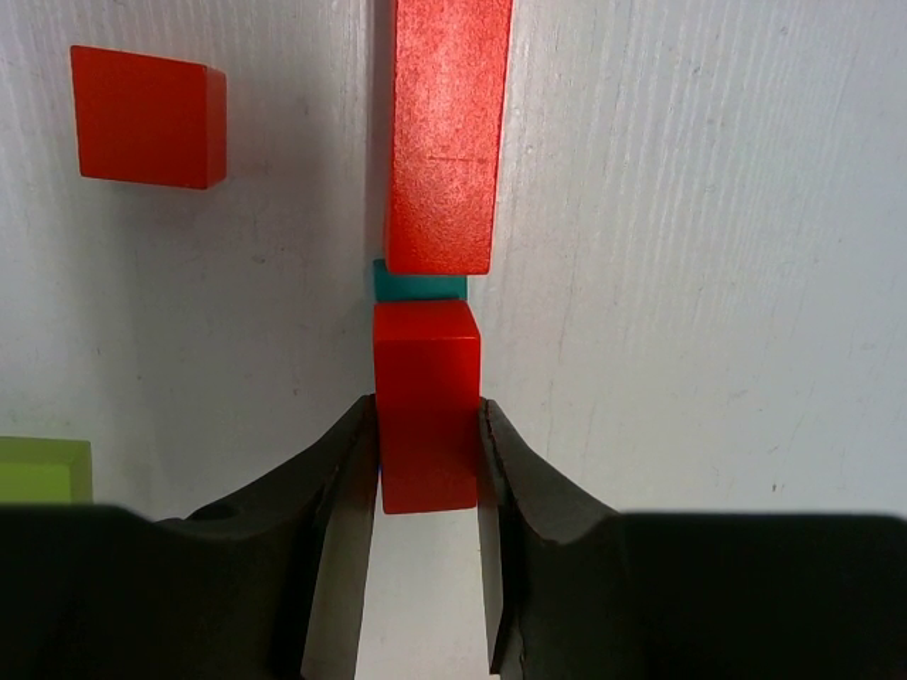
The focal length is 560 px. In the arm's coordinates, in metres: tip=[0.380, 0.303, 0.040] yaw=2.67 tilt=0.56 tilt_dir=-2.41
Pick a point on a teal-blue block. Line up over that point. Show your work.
Teal-blue block: pixel (391, 286)
Where the gripper would land: (430, 410)
Gap right in the image ≈ -0.008 m
Gap up in the image ≈ 0.031 m
Image right, in the arm's axes = (cos(yaw), sin(yaw)) = (cos(2.67), sin(2.67)) = (-0.891, 0.454)
Image up, in the arm's axes = (-sin(yaw), cos(yaw)) = (-0.454, -0.891)
Move = gap right × image right + gap up × image up = -0.008 × (-0.891, 0.454) + 0.031 × (-0.454, -0.891) = (-0.007, -0.031) m
Target = tip + move = (0.380, 0.303) + (-0.007, -0.031) = (0.373, 0.272) m
Length of the move = √((-0.007)² + (-0.031)²) = 0.032 m
Lined up already (within 0.02 m)? 0.032 ≥ 0.02, so no
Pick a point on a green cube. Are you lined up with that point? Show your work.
Green cube: pixel (43, 471)
Where the gripper would land: (430, 410)
Gap right in the image ≈ -0.107 m
Gap up in the image ≈ -0.019 m
Image right, in the arm's axes = (cos(yaw), sin(yaw)) = (cos(2.67), sin(2.67)) = (-0.891, 0.454)
Image up, in the arm's axes = (-sin(yaw), cos(yaw)) = (-0.454, -0.891)
Move = gap right × image right + gap up × image up = -0.107 × (-0.891, 0.454) + (-0.019) × (-0.454, -0.891) = (0.104, -0.032) m
Target = tip + move = (0.380, 0.303) + (0.104, -0.032) = (0.484, 0.271) m
Length of the move = √(0.104² + (-0.032)²) = 0.109 m
Lined up (within 0.02 m)? 0.109 ≥ 0.02, so no
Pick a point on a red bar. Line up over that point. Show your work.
Red bar: pixel (451, 41)
Where the gripper would land: (430, 410)
Gap right in the image ≈ 0.006 m
Gap up in the image ≈ 0.088 m
Image right, in the arm's axes = (cos(yaw), sin(yaw)) = (cos(2.67), sin(2.67)) = (-0.891, 0.454)
Image up, in the arm's axes = (-sin(yaw), cos(yaw)) = (-0.454, -0.891)
Move = gap right × image right + gap up × image up = 0.006 × (-0.891, 0.454) + 0.088 × (-0.454, -0.891) = (-0.045, -0.076) m
Target = tip + move = (0.380, 0.303) + (-0.045, -0.076) = (0.335, 0.227) m
Length of the move = √((-0.045)² + (-0.076)²) = 0.088 m
Lined up already (within 0.02 m)? 0.088 ≥ 0.02, so no
